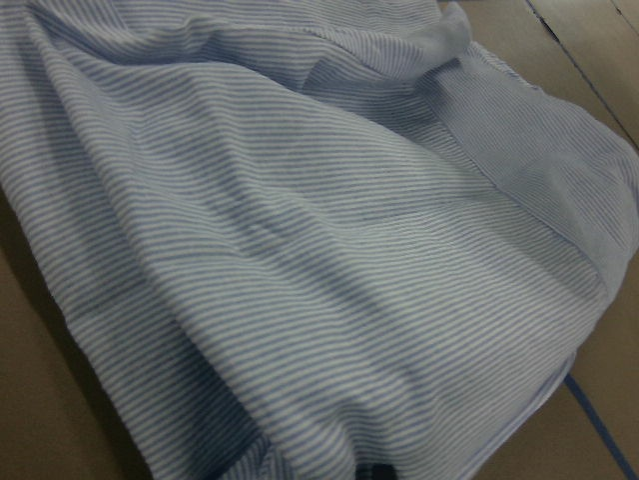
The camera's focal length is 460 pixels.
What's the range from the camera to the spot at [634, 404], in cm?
Depth: 33.3 centimetres.

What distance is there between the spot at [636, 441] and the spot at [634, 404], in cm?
I'd say 2.7 centimetres.

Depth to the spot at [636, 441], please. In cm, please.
I'd say 31.8 centimetres.

